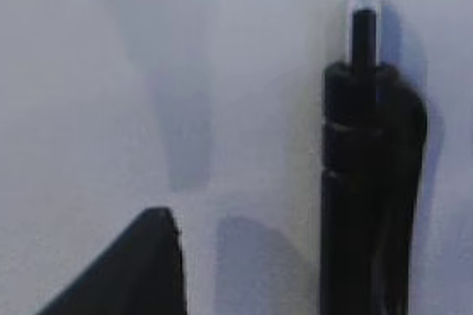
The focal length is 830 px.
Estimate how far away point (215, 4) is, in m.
0.127
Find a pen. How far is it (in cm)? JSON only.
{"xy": [375, 116], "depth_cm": 12.3}
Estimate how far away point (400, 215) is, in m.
0.129
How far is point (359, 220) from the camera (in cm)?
12.6
